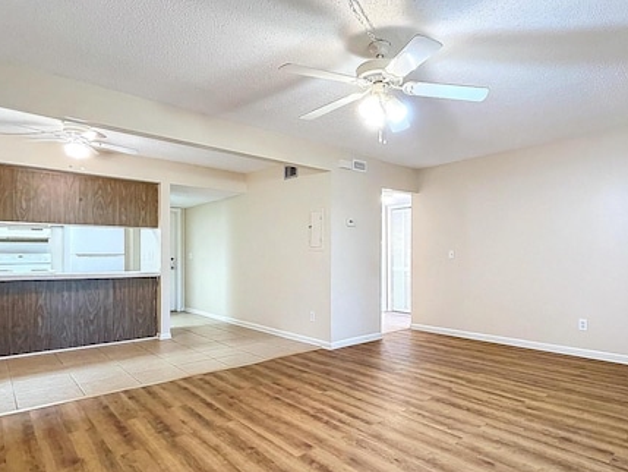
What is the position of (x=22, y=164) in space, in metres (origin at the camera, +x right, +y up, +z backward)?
(-3.25, 0.78, -4.90)

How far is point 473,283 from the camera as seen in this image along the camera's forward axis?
205 inches

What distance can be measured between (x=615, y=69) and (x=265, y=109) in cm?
277

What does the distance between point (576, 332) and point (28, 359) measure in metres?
6.27

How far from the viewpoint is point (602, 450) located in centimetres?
211

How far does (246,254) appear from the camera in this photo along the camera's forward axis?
642 centimetres

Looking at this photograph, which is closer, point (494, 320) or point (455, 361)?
point (455, 361)

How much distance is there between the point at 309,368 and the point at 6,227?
4.05 m

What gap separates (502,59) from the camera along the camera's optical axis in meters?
2.55

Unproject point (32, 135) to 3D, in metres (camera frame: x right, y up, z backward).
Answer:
(-2.75, 0.98, -4.31)

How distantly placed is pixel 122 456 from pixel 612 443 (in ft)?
9.79

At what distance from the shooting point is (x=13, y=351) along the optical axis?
4908mm

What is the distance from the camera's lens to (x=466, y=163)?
5.38 metres

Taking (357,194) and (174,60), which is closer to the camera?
(174,60)

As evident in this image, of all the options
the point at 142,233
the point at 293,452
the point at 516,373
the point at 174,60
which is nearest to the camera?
the point at 293,452

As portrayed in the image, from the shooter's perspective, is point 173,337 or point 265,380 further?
point 173,337

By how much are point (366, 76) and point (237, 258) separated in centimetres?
467

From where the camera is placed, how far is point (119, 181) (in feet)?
18.6

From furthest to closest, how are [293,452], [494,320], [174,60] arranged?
[494,320] > [174,60] > [293,452]

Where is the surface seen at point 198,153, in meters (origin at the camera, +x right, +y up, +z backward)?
(-1.42, 1.03, -5.23)

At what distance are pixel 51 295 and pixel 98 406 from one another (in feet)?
8.48

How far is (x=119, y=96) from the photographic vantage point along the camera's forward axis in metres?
3.42

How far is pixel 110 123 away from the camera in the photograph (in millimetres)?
3377
